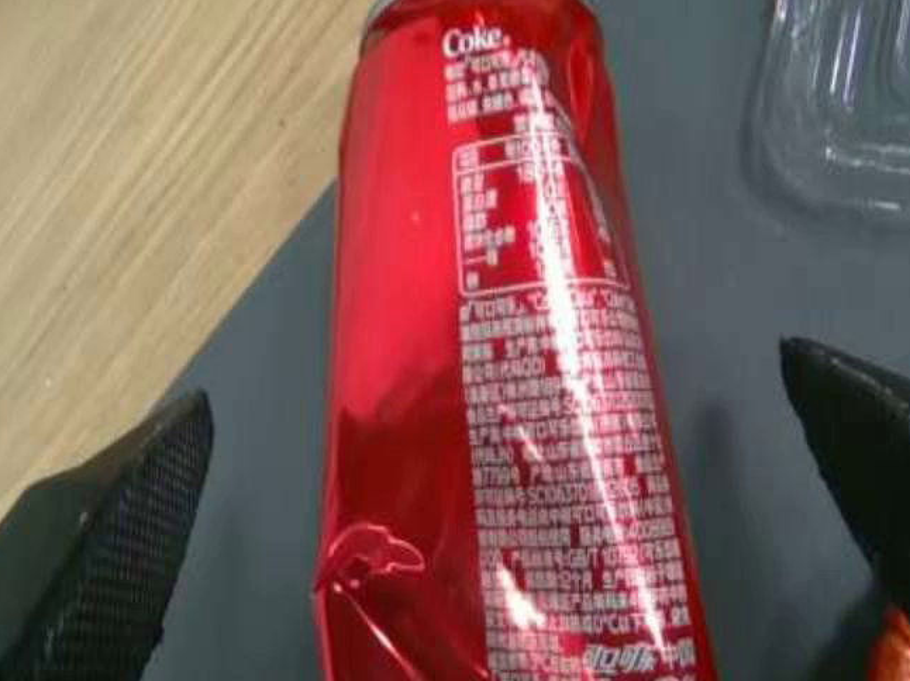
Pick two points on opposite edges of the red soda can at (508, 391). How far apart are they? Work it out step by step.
Physical size ≈ 6.5 cm
Edges: (330, 412), (657, 375)
Apparent size = √((657 - 330)² + (412 - 375)²) = 329 px
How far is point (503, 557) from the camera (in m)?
0.12
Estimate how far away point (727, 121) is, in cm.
16.4
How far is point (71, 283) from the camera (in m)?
0.25
